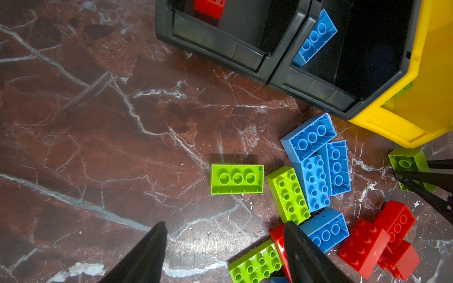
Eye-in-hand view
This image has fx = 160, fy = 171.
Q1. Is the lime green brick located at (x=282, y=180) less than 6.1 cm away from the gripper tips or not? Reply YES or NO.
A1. NO

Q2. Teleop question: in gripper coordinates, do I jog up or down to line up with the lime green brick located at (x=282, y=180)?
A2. Down

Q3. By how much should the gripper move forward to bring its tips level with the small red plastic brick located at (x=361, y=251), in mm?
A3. 64 mm

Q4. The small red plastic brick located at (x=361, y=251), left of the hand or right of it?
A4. Right

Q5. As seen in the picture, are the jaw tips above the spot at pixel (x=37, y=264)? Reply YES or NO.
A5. YES

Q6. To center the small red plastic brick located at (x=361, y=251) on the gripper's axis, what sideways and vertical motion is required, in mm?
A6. Right: 182 mm / down: 133 mm

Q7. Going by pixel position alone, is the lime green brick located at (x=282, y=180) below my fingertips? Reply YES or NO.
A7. NO

